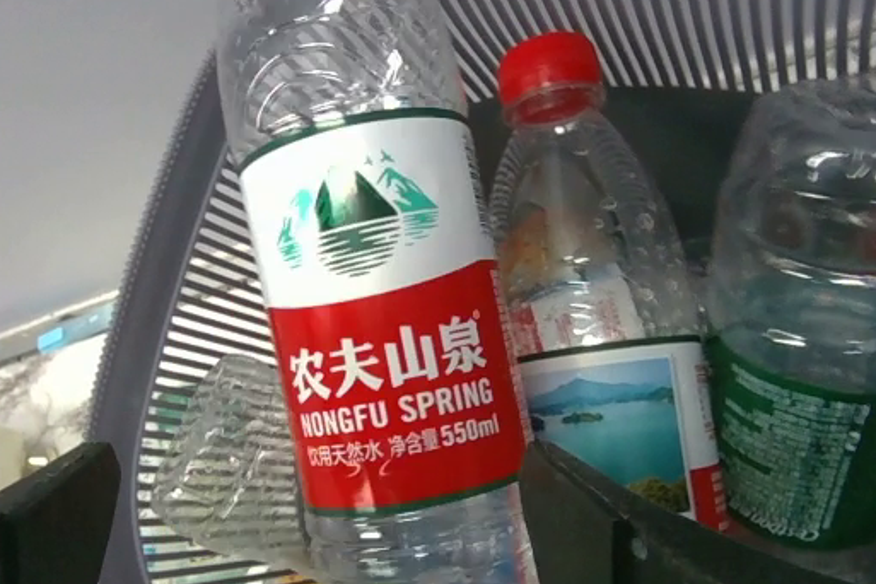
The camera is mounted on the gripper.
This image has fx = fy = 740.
Prompt: Explaining to a person looking back at the camera: is the green label seen at x=823, y=446 on their right or left relative to the red label seen at x=405, y=415?
Response: left

Prompt: If a crop box centered on the red cap seen at x=552, y=62 were slid until it was centered on the red label seen at x=405, y=415, would it slide right or left?
Response: left

Prompt: Looking at the front of a transparency of this image, is the red cap seen at x=552, y=62 on the right or left of the green label seen at x=823, y=446?
Response: left

